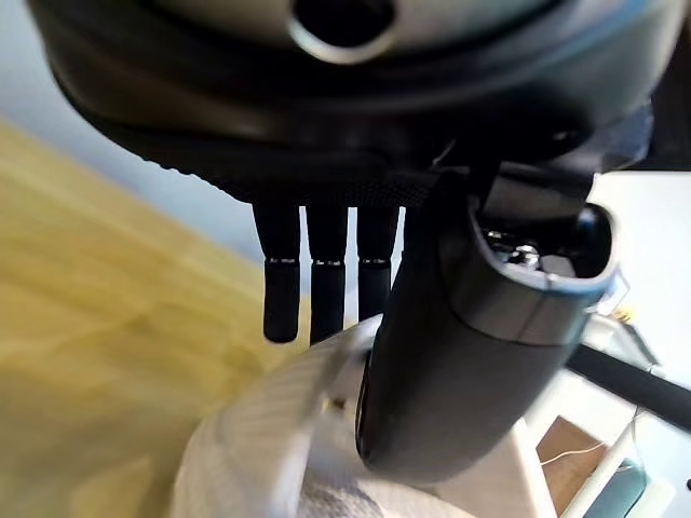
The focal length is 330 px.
Give me the depth of the spot at column 50, row 420. I need it in inches.
5.1 inches.
How far is the spot at column 249, row 404 from where the picture was taken? I need it in inches.
5.1 inches.
what depth is the spot at column 123, row 409 at
I need it in inches.
6.2 inches.
In this picture, how far from the camera is the spot at column 23, row 422? I need it in inches.
4.8 inches.
Determine whether the spot at column 416, row 342 is positioned at a distance of less than 3.5 inches from the camera.
Yes.
From where this photo was taken, how far away is the spot at column 478, row 359? I need it in inches.
2.4 inches.
What is the distance between the spot at column 23, row 422 and the spot at column 478, row 359, measured point to point? I need it in inches.
6.6 inches.
I want to know how far the spot at column 190, row 437 is from the camera. I need it in inches.
6.2 inches.
